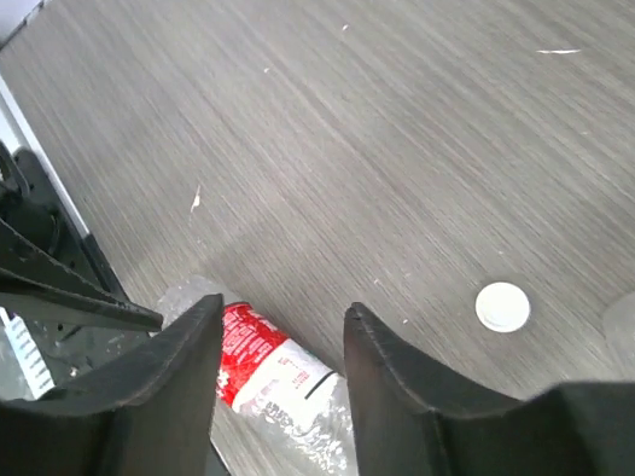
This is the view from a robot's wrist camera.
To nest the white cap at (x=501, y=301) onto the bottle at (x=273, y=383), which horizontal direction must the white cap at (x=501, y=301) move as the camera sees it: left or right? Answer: left
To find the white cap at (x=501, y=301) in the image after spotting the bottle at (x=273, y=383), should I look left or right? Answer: right
